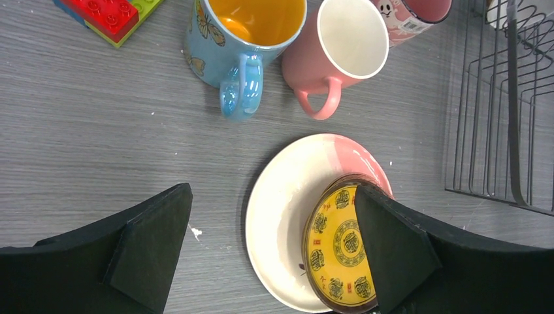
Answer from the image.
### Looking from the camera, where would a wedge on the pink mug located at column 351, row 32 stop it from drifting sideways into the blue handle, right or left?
Left

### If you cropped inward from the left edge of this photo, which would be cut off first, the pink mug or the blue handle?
The blue handle

